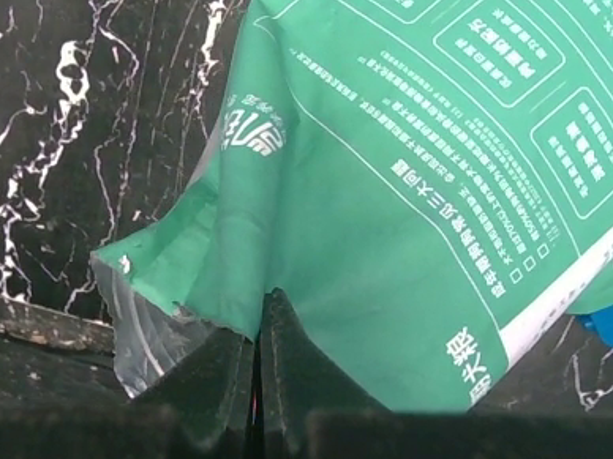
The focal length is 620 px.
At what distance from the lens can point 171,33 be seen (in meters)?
0.42

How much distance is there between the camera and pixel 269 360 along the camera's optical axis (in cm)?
9.8

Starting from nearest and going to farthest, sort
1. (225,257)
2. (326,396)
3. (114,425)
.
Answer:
1. (114,425)
2. (326,396)
3. (225,257)

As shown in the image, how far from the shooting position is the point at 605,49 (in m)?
0.18

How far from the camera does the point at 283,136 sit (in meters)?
0.16

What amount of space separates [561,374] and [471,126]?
12.44 inches

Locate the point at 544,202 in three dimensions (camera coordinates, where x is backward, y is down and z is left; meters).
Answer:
(-0.178, -0.008, -0.067)

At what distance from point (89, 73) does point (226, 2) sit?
0.11 meters

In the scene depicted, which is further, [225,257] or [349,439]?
[225,257]

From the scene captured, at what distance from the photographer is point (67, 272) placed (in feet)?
1.50

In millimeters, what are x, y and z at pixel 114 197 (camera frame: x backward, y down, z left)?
(-443, -23, 140)

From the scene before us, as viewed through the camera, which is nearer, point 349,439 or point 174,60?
point 349,439

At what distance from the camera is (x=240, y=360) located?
3.83 inches

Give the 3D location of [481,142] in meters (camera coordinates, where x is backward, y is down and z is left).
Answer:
(-0.173, -0.024, -0.048)

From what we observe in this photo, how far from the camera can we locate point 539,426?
1.31 inches

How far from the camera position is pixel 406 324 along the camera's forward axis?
16.4 cm

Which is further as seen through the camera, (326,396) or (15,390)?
(15,390)

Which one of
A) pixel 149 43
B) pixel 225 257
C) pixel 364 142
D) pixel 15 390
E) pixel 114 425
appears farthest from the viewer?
pixel 15 390

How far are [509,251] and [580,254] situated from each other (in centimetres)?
2.6

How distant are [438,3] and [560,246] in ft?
0.26

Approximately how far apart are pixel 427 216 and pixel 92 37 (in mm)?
339

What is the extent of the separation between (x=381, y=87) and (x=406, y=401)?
3.30 inches

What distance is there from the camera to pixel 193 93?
0.42 m
